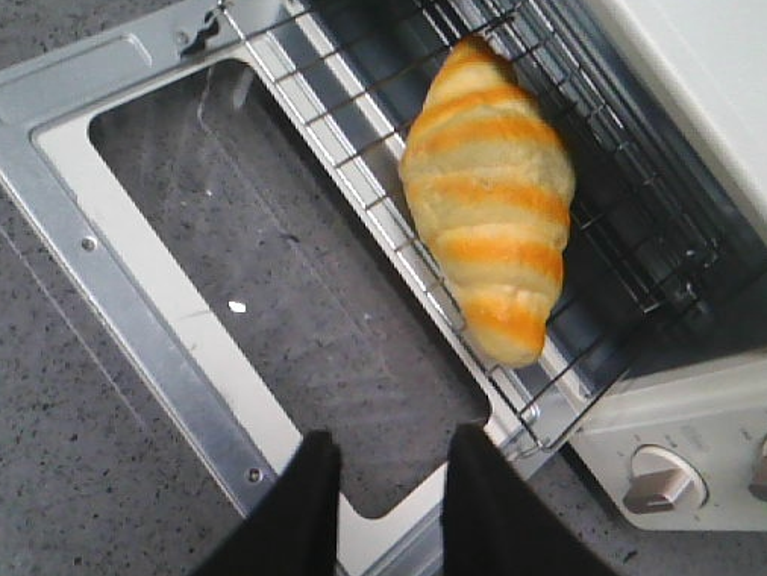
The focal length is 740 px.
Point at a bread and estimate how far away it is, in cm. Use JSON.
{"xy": [484, 169], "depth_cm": 30.1}
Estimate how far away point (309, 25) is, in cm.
38.5
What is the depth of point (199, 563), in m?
0.08
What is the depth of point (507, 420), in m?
0.37
